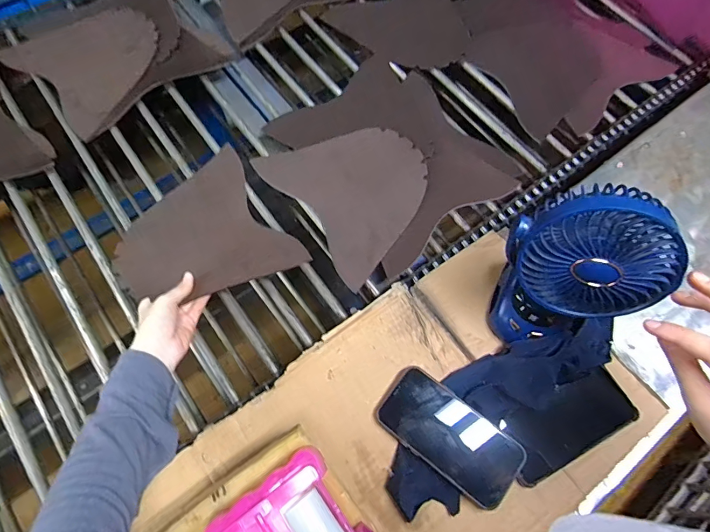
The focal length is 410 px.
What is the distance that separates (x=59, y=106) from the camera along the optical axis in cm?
66.7

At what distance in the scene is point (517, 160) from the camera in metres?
0.646

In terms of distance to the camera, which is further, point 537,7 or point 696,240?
point 537,7

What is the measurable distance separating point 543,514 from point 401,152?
1.662 ft

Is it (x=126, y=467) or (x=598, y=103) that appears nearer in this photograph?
(x=126, y=467)

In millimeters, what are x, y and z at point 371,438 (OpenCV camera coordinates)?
(19, 200, 479)

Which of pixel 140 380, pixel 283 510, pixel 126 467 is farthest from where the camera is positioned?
pixel 140 380

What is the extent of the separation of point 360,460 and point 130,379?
0.865ft

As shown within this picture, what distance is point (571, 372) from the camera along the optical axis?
1.558 ft

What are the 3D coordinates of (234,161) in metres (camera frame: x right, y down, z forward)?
(-0.187, -0.163, 0.639)

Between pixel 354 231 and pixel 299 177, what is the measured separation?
121 mm

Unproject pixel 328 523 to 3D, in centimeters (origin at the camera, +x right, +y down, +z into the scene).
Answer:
(-2.2, 21.1, 33.7)

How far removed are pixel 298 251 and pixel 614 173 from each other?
501 millimetres

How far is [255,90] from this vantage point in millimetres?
687

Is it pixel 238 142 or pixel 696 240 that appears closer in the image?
pixel 696 240

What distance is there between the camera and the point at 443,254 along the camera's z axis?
0.592m

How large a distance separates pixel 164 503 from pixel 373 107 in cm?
61.6

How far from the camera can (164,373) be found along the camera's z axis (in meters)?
0.454

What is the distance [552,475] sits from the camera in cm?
46.4

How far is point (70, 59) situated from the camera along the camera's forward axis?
697mm

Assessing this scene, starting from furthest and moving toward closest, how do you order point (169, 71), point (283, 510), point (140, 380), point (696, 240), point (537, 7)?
point (537, 7) > point (169, 71) > point (696, 240) > point (140, 380) > point (283, 510)

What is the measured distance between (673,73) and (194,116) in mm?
822

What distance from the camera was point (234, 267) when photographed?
552 millimetres
